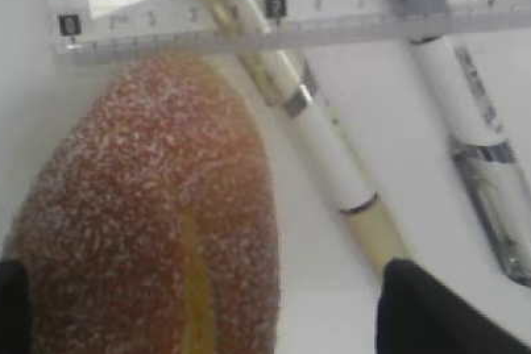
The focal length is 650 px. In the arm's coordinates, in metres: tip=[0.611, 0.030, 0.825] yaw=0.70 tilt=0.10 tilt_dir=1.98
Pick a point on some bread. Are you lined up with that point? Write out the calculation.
Bread: at (154, 279)
Spot straight below the gripper: (205, 308)
Offset right in the image ≈ -0.009 m
Offset up in the image ≈ 0.009 m
Image right, in the arm's axes = (cos(yaw), sin(yaw)) = (cos(0.70), sin(0.70)) = (0.765, 0.644)
Image up, in the arm's axes = (-sin(yaw), cos(yaw)) = (-0.644, 0.765)
Move = offset right × image right + offset up × image up = -0.009 × (0.765, 0.644) + 0.009 × (-0.644, 0.765) = (-0.013, 0.001) m
Target = tip + move = (0.611, 0.030) + (-0.013, 0.001) = (0.598, 0.031) m
Length of the move = √((-0.013)² + 0.001²) = 0.013 m
Lined up (within 0.02 m)? 0.013 < 0.02, so yes
